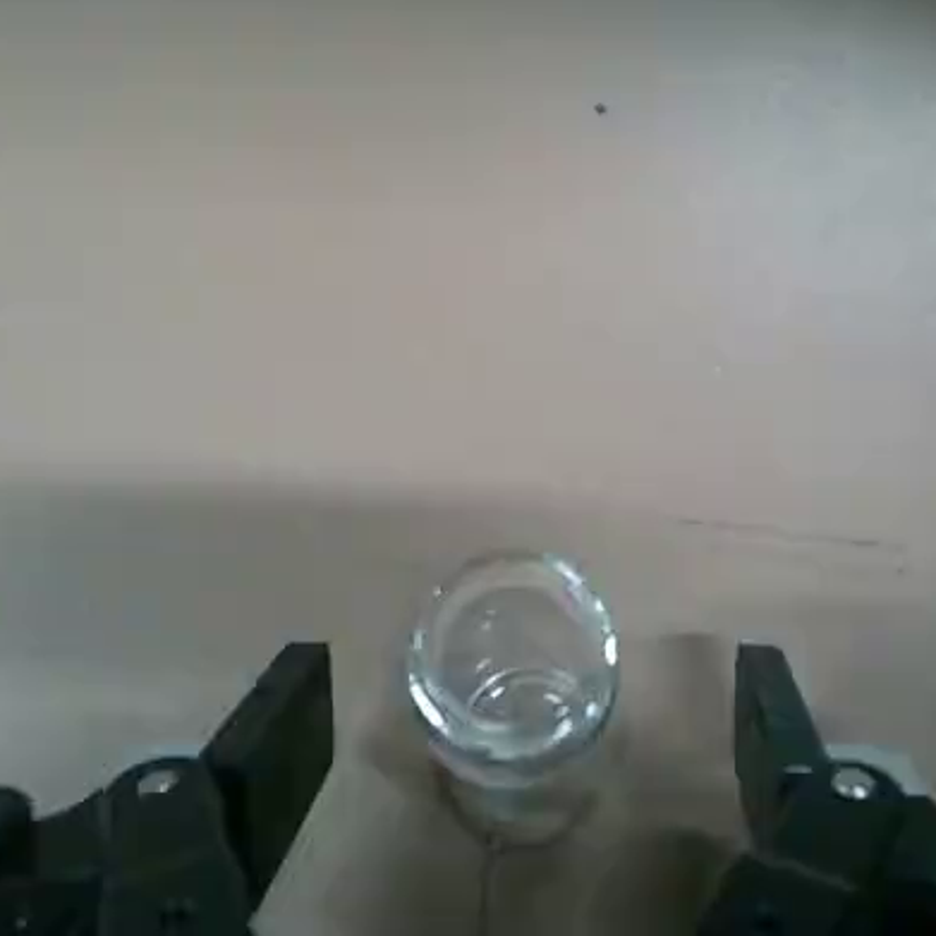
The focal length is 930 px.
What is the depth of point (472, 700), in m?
0.11
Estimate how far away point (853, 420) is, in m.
0.20
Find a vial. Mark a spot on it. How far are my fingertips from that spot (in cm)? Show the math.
Where the fingertips would meet: pixel (536, 676), depth ≈ 15.6 cm
Vial: pixel (515, 676), depth ≈ 11.0 cm
Ahead = object depth - fingertip depth = 11.0 - 15.6 = -4.6 cm
Right of the fingertips ≈ 0.0 cm
Down from the fingertips ≈ -1.5 cm
Total distance = √(ahead² + right² + down²) = √((-4.6)² + 0.0² + (-1.5)²) = 4.8 cm
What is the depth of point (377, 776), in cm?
16.3
